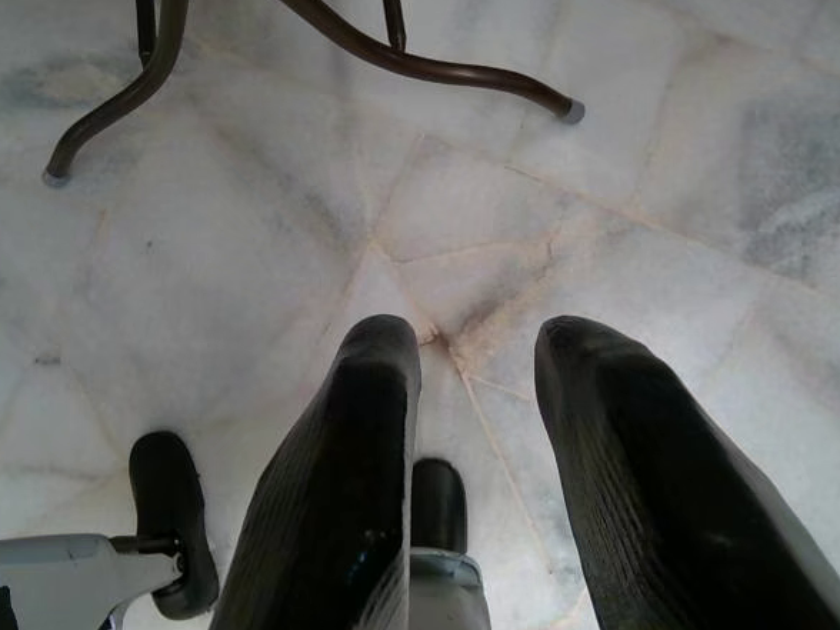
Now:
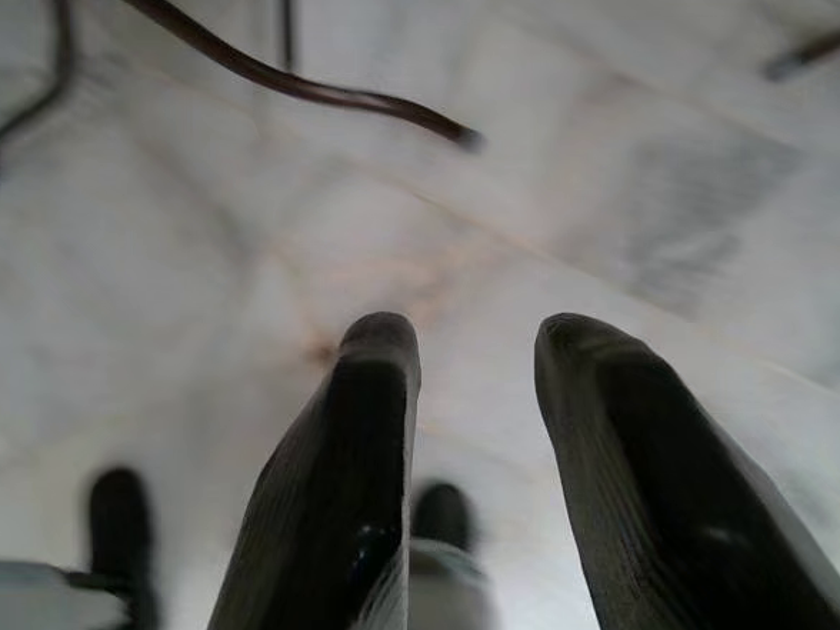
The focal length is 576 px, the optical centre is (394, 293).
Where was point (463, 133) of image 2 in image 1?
[563, 103]
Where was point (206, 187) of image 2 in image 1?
[291, 175]
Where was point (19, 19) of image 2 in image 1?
[73, 7]
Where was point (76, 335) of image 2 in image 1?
[172, 335]
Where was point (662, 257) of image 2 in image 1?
[780, 224]
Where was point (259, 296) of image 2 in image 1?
[363, 286]
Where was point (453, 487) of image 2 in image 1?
hidden
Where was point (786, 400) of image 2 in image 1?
out of view
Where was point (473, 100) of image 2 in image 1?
[564, 69]
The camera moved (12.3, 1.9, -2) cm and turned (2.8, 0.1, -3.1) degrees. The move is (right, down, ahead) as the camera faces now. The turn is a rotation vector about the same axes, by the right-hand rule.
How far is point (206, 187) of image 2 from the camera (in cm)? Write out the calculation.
Same point in image 1: (291, 175)
Lens distortion: small
With the camera's turn undone = (291, 175) rotated by (-2.8, -0.1, 3.1) degrees = (297, 199)
Shift in x = 297 − 206 = 91 px
Pixels from centre = 297 − 394 = -97 px
Depth = (focal length × move right − pixels from centre × move ahead) ÷ shift = (576 × 12.3 − (-97) × (-2)) ÷ 91 = (7084.8 − 194) ÷ 91 = 6890.8 ÷ 91 = 75.7 cm
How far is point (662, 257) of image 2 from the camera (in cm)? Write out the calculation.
Same point in image 1: (780, 224)
Lens distortion: small
With the camera's turn undone = (780, 224) rotated by (-2.8, -0.1, 3.1) degrees = (779, 273)
Shift in x = 779 − 662 = 117 px
Pixels from centre = 779 − 394 = 385 px
Depth = (focal length × move right − pixels from centre × move ahead) ÷ shift = (576 × 12.3 − 385 × (-2)) ÷ 117 = (7084.8 − (-770)) ÷ 117 = 7854.8 ÷ 117 = 67.1 cm
